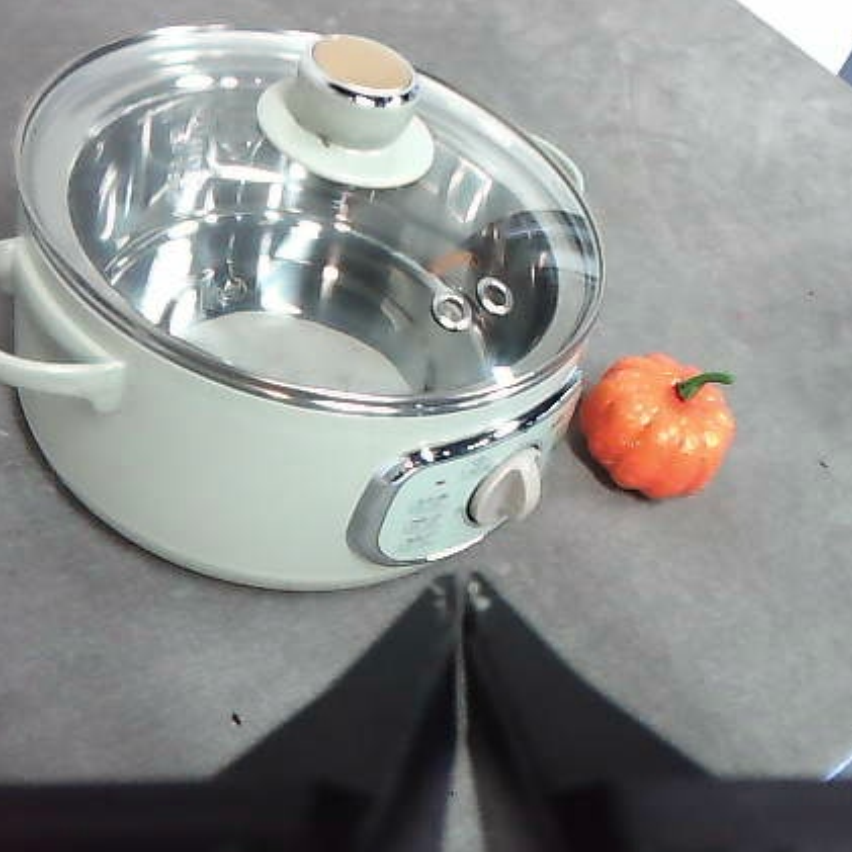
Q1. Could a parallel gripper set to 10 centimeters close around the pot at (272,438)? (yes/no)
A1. no

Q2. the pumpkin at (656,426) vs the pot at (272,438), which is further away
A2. the pumpkin

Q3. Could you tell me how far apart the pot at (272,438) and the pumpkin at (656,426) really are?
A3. 23.6 centimeters

